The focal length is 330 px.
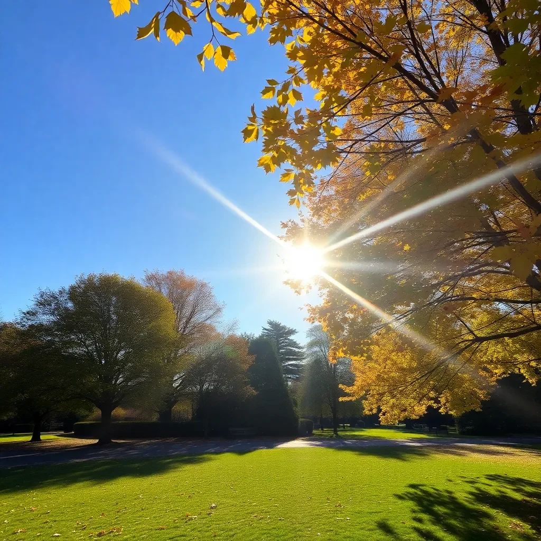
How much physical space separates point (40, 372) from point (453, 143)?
24.8 metres

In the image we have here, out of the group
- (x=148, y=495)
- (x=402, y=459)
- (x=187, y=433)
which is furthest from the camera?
(x=187, y=433)

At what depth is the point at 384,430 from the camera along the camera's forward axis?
138ft

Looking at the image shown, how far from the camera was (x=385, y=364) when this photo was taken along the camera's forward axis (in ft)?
27.9

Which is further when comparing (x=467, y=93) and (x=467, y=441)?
(x=467, y=441)

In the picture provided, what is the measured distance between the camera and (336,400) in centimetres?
3353

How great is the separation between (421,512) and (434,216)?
5754 millimetres

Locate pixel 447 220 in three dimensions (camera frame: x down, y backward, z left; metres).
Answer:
(-0.57, -3.74, -2.01)

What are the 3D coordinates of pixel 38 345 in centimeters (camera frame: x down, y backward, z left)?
(481, -2111, 1494)

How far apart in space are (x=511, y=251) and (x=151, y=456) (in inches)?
703

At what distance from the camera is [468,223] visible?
368 centimetres

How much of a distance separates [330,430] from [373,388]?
124 ft

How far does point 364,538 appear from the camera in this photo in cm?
489

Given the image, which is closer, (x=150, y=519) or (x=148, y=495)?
(x=150, y=519)

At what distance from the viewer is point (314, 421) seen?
50219 millimetres

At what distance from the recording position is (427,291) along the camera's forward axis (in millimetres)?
4902

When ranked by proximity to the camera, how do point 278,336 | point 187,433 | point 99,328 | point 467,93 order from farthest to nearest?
point 278,336
point 187,433
point 99,328
point 467,93

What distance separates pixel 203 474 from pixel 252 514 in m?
5.41

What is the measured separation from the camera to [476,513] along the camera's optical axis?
623 cm

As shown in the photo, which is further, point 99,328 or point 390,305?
point 99,328

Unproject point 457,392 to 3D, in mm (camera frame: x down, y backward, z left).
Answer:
(3222, -8680, -4942)

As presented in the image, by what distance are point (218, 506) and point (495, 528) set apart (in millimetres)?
4976

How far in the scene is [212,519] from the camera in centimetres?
588
